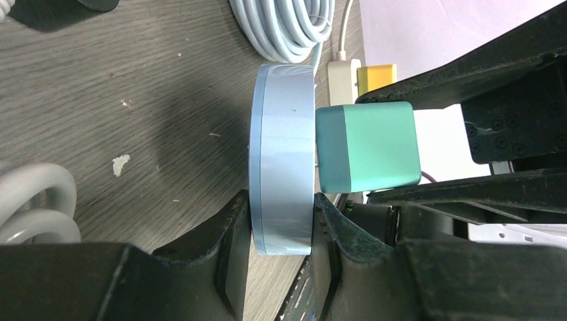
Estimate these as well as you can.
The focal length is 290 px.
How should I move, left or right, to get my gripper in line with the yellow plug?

right

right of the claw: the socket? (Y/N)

Y

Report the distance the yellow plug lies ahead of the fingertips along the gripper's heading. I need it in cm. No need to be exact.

23

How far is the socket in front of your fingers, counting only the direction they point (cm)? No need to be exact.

22

